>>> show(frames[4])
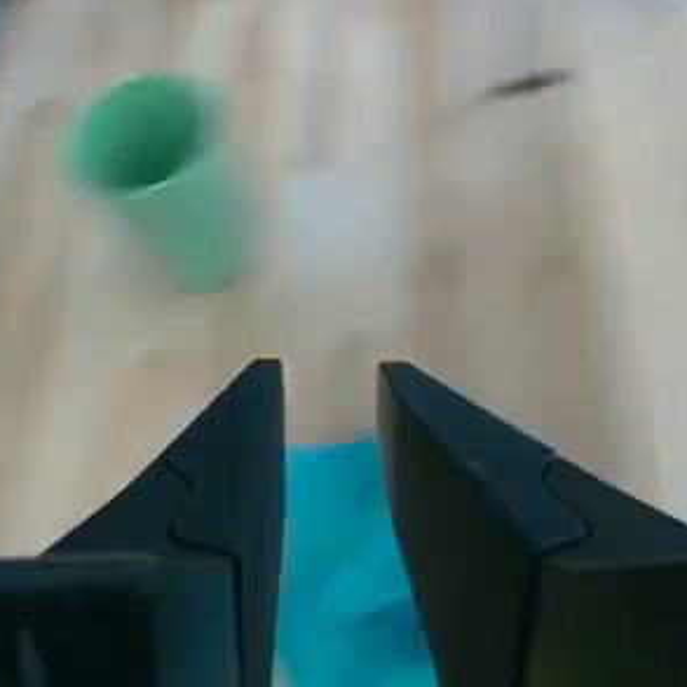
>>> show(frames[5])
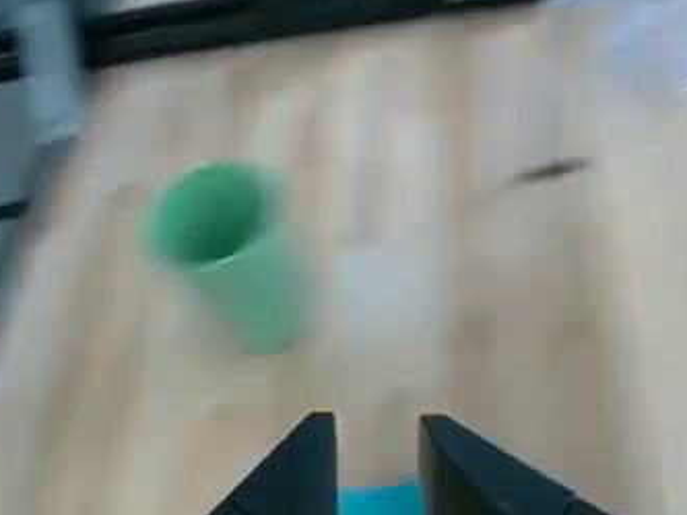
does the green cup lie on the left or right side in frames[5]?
left
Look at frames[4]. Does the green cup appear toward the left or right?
left
